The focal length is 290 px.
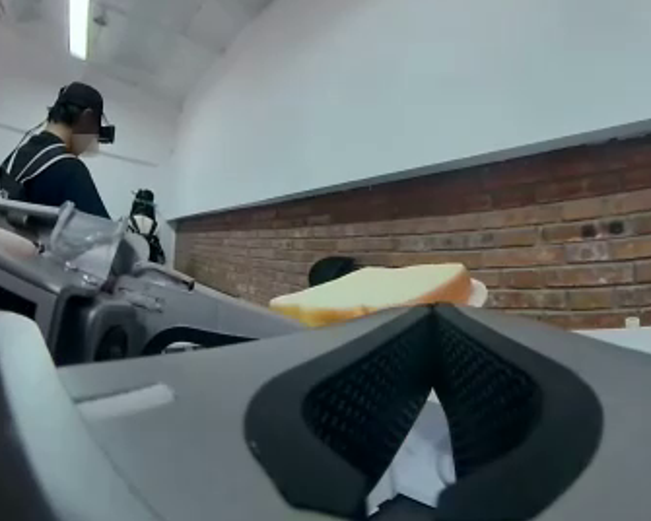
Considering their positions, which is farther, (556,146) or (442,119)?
(442,119)

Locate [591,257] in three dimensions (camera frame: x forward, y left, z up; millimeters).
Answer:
(541, -636, -43)

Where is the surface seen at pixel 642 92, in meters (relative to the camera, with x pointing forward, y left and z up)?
(0.290, -0.635, 0.304)

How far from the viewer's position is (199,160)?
2814 mm

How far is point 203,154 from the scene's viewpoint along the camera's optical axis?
2.718 metres

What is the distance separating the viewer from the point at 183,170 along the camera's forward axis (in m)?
3.368

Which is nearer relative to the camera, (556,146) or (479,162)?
(556,146)

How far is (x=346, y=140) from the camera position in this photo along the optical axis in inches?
41.72

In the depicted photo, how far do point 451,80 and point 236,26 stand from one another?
2641mm

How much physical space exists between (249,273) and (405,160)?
148.0 centimetres

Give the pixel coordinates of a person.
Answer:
(55, 158)

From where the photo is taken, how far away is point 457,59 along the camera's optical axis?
2.139ft

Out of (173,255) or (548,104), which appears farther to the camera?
(173,255)

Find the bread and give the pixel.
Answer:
(372, 292)

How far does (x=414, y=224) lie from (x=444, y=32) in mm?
674

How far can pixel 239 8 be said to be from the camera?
6.753 ft

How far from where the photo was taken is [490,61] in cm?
56.9

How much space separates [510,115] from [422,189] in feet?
1.408

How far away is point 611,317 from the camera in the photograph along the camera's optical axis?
519 millimetres
